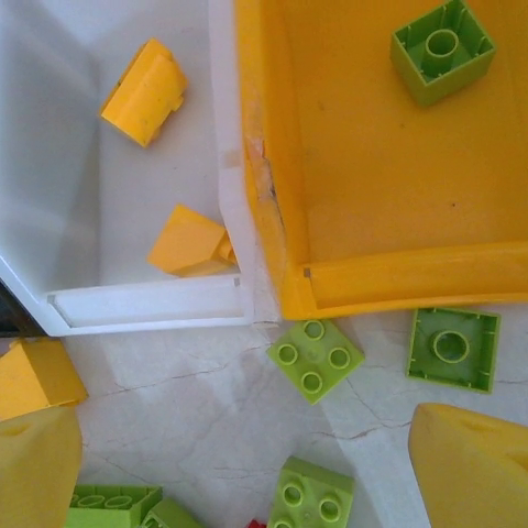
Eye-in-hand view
If the camera pans right, will the white bin at 88,303 drift toward the middle of the frame? Answer: no
If a spotlight crossed the photo starting at the left edge, would it light the orange bin at 385,276 after or before lighting the centre? Answer: after
